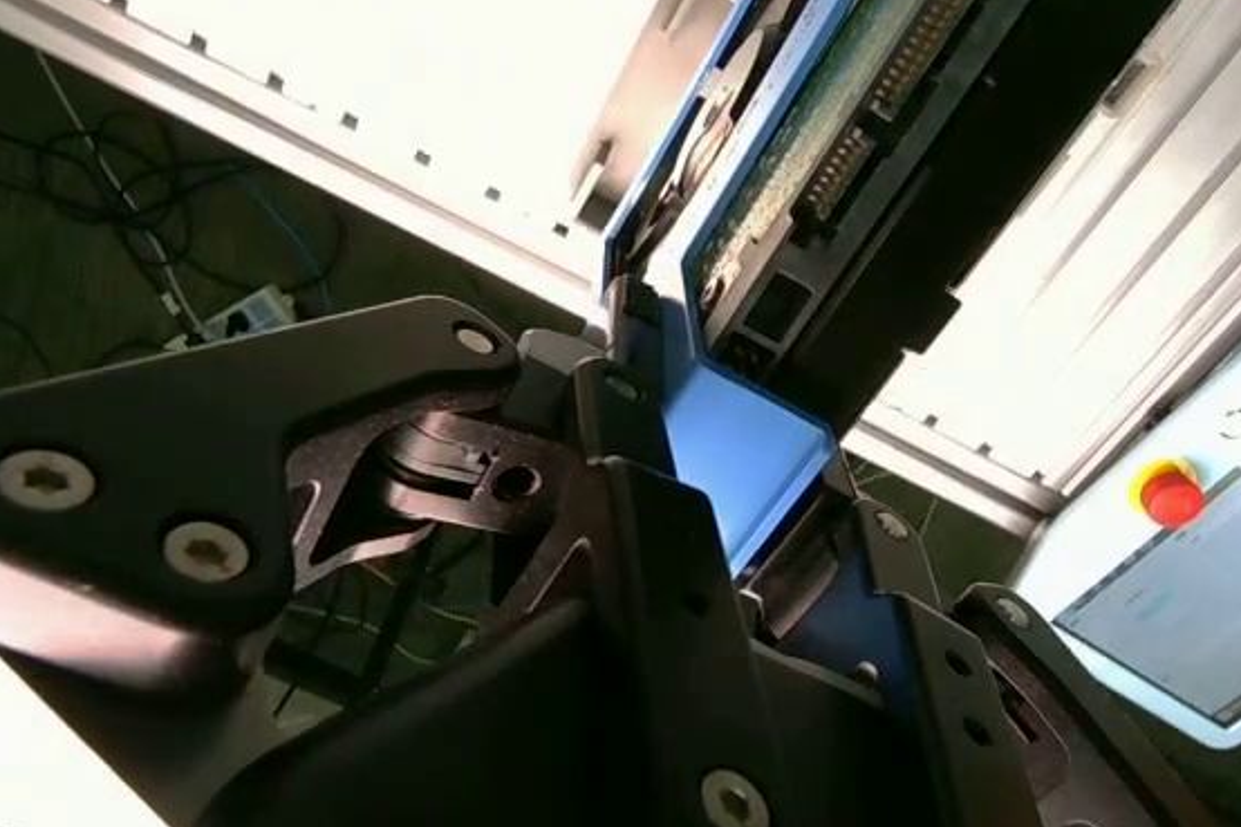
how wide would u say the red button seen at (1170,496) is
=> 2.9 cm
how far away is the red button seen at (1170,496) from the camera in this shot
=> 47.1 cm
